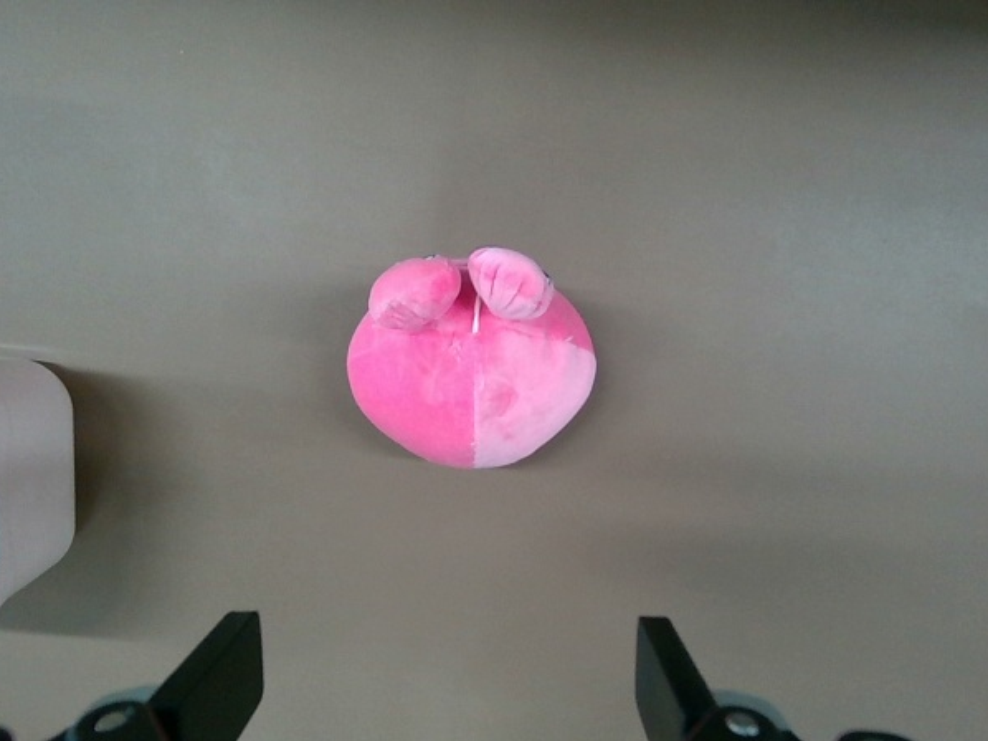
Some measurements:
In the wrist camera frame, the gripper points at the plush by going up.
